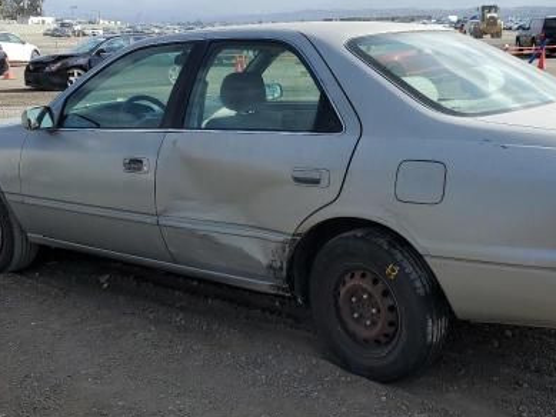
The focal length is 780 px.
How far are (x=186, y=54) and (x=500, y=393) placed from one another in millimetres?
2380

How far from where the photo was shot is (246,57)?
4057mm

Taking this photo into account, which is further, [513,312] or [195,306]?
[195,306]

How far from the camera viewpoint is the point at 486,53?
4.16 meters

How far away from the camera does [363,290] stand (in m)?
3.48

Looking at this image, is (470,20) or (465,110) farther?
(470,20)

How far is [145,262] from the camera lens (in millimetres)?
4482

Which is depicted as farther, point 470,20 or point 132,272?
point 470,20

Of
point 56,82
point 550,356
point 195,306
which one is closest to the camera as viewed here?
point 550,356

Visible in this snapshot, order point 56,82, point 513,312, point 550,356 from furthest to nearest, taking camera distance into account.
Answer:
point 56,82 → point 550,356 → point 513,312

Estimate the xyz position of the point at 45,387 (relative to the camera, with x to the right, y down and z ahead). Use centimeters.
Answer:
(-110, 85, 379)

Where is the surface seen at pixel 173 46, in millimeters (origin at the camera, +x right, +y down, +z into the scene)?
(-571, -894, 4357)

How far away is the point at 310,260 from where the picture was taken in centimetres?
374

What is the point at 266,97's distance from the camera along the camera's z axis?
154 inches

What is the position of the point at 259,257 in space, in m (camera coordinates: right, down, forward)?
(-0.09, 0.24, 3.83)

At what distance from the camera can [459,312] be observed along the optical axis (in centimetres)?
324

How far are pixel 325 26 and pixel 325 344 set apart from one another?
1602 millimetres

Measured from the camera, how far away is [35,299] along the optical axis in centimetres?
494

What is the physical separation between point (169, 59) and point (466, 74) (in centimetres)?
165

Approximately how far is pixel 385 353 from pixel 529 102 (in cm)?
137

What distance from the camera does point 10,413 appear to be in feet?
11.7

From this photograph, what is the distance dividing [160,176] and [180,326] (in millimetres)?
862

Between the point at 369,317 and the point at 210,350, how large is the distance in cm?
97
